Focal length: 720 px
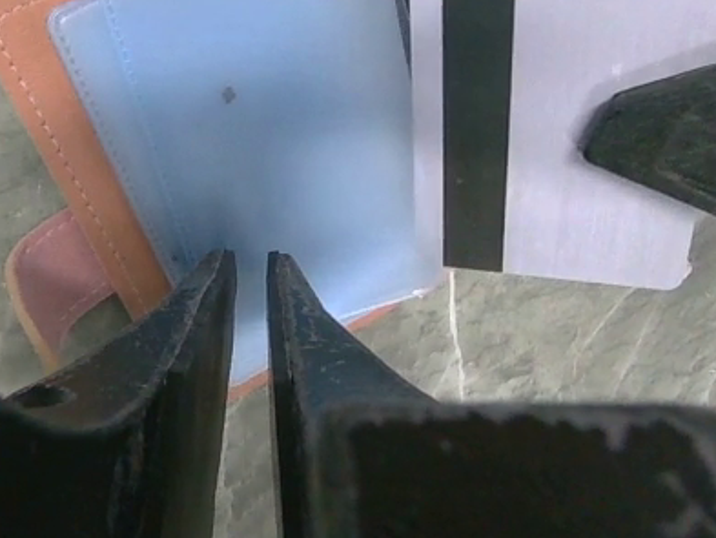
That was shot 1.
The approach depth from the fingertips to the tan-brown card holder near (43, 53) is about 18 millimetres.
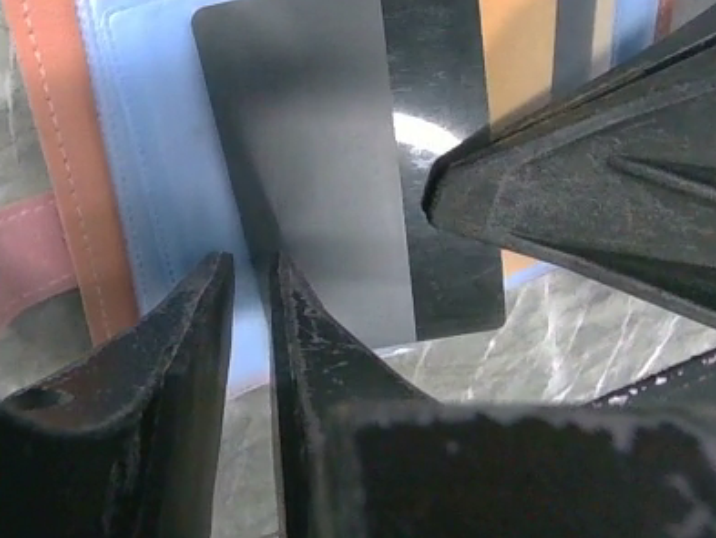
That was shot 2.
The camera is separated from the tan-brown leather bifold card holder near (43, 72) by 125 millimetres.
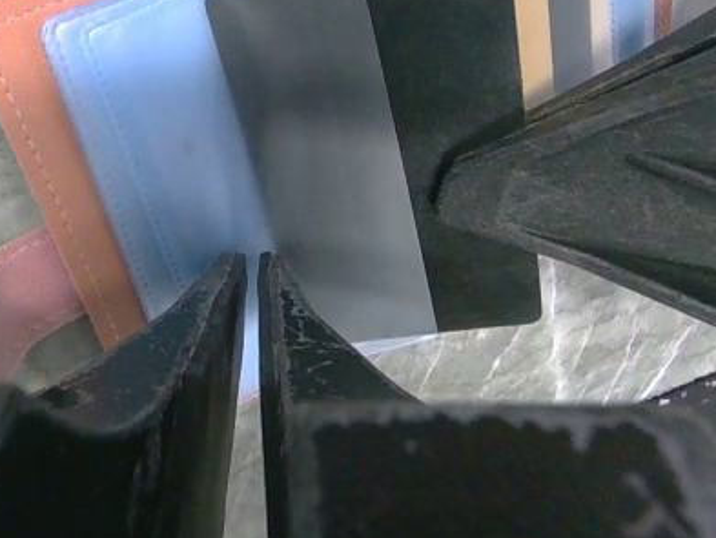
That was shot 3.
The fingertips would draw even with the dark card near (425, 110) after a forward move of 19 millimetres.
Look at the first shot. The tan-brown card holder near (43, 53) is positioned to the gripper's left.
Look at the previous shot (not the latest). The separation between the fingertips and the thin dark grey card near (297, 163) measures 24 millimetres.
